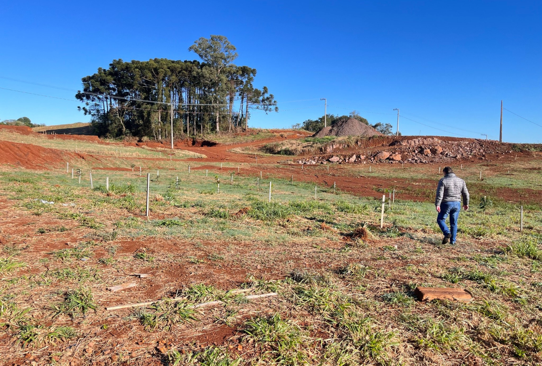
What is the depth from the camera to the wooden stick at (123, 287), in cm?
413.7
